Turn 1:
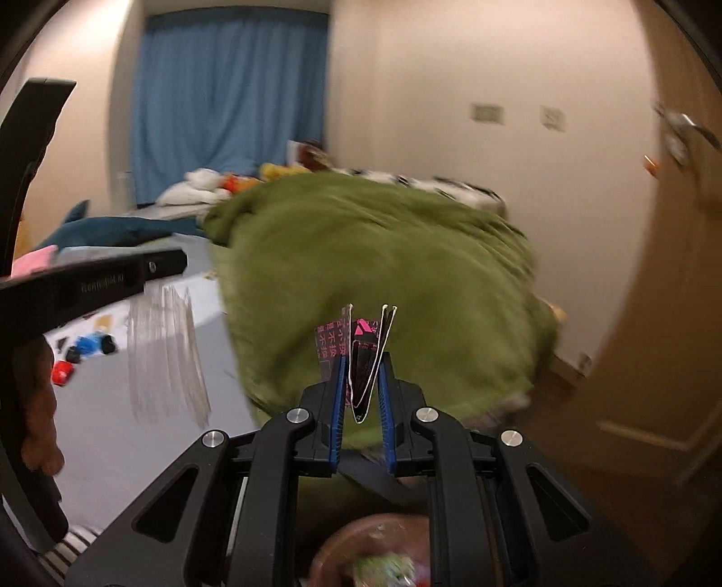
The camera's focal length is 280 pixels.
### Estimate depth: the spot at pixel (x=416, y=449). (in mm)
I'd estimate 66 millimetres.

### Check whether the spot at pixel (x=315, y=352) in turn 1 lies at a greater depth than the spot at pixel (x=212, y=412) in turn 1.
nope

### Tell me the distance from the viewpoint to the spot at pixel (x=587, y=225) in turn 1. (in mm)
I'd estimate 759 millimetres.

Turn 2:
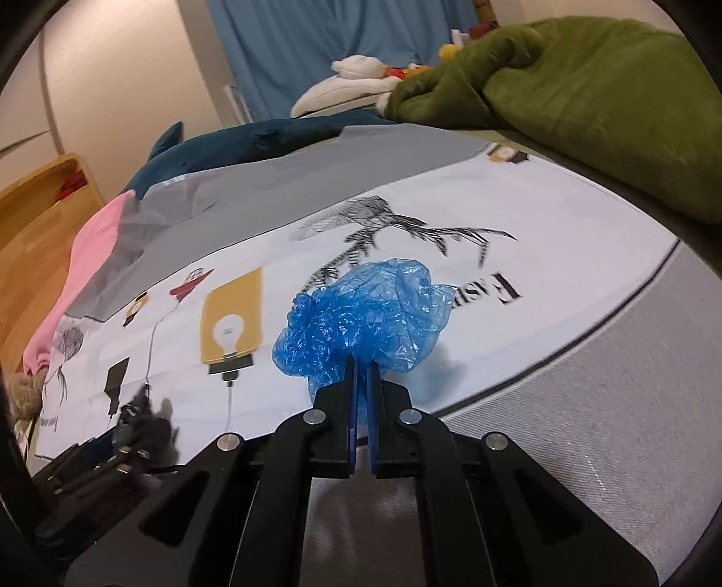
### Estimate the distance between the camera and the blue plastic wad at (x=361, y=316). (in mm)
It's 124 millimetres away.

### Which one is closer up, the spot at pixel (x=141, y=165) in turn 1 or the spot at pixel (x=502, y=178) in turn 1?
the spot at pixel (x=502, y=178) in turn 1

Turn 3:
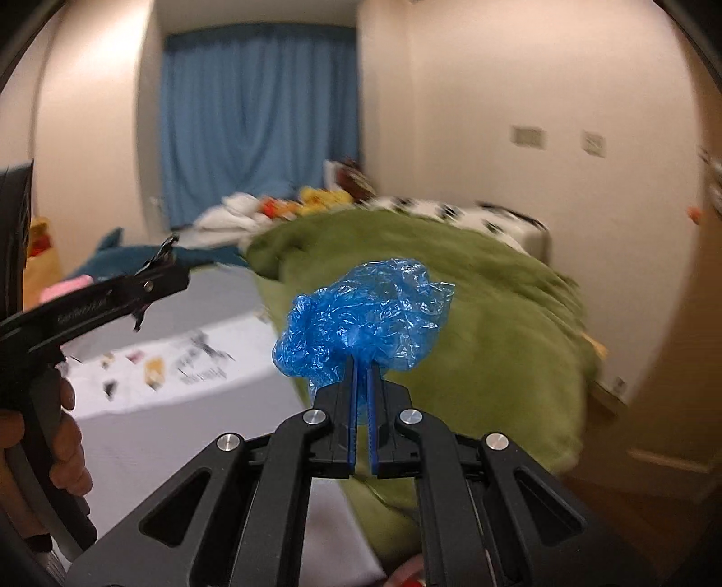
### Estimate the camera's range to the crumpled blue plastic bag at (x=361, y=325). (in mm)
It's 122 millimetres away.

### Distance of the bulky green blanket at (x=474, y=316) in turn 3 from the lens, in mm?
The depth is 386 millimetres.

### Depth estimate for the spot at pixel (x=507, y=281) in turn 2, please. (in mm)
It's 173 millimetres away.

